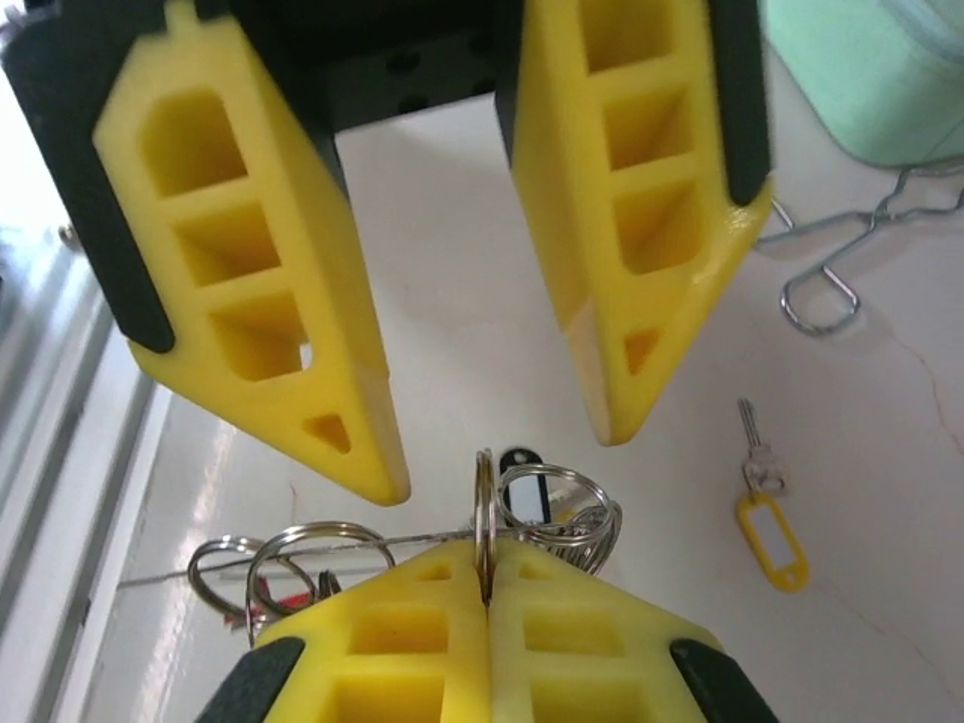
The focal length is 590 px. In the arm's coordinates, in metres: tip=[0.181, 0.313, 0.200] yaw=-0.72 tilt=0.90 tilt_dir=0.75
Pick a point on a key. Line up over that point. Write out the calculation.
Key: at (764, 473)
Spot straight below the gripper: (432, 610)
Gap right in the picture ~ 0.168 m
Gap up in the picture ~ 0.066 m
Picture right, in the arm's axes = (cos(yaw), sin(yaw)) = (cos(-0.72), sin(-0.72)) = (0.752, -0.659)
Picture up, in the arm's axes = (-sin(yaw), cos(yaw)) = (0.659, 0.752)
Move = gap right * picture right + gap up * picture up = 0.168 * (0.752, -0.659) + 0.066 * (0.659, 0.752) = (0.170, -0.061) m
Target = tip + move = (0.181, 0.313) + (0.170, -0.061) = (0.351, 0.252) m
Length of the move = sqrt(0.170**2 + (-0.061)**2) = 0.181 m
Lined up already (within 0.02 m)? 0.181 >= 0.02, so no
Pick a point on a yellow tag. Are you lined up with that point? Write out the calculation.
Yellow tag: at (764, 526)
Spot straight below the gripper: (432, 610)
Gap right in the picture ~ 0.163 m
Gap up in the picture ~ 0.039 m
Picture right, in the arm's axes = (cos(yaw), sin(yaw)) = (cos(-0.72), sin(-0.72)) = (0.752, -0.659)
Picture up, in the arm's axes = (-sin(yaw), cos(yaw)) = (0.659, 0.752)
Move = gap right * picture right + gap up * picture up = 0.163 * (0.752, -0.659) + 0.039 * (0.659, 0.752) = (0.148, -0.078) m
Target = tip + move = (0.181, 0.313) + (0.148, -0.078) = (0.329, 0.235) m
Length of the move = sqrt(0.148**2 + (-0.078)**2) = 0.167 m
Lined up (within 0.02 m)? 0.167 >= 0.02, so no
